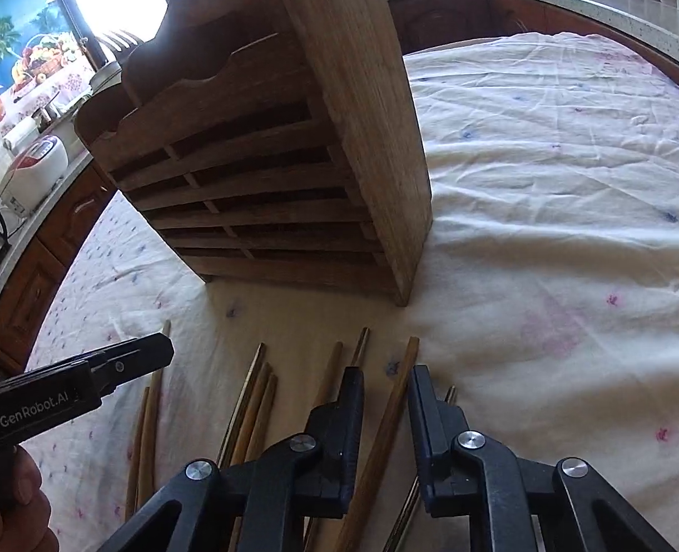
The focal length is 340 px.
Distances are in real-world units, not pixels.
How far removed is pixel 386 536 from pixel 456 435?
5.3 centimetres

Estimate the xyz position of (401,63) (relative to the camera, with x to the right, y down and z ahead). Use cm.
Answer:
(2.1, -8.3, 11.4)

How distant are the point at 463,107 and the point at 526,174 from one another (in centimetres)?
10.3

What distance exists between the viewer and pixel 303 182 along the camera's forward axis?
10.9 centimetres

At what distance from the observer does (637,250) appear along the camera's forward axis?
113mm

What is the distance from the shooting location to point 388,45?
0.334 ft

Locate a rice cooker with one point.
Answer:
(35, 169)

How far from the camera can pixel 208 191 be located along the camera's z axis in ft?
0.428

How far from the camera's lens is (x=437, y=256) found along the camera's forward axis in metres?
0.156

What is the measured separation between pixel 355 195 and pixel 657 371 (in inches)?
5.08

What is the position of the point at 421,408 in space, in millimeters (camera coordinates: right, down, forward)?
(22, 36, 86)

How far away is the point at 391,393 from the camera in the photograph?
12.4cm

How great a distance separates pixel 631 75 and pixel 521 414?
1.177ft

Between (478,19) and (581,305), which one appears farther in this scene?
(478,19)

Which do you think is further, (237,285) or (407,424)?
(237,285)

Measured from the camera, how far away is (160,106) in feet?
0.322

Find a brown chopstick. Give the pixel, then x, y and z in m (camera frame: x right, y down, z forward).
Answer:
(383, 436), at (0.015, 0.058, 0.114)

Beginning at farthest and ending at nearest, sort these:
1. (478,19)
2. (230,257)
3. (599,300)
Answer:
(478,19)
(230,257)
(599,300)

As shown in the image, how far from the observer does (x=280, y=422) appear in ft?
0.437

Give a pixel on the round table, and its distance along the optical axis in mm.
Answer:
(674, 213), 113 mm
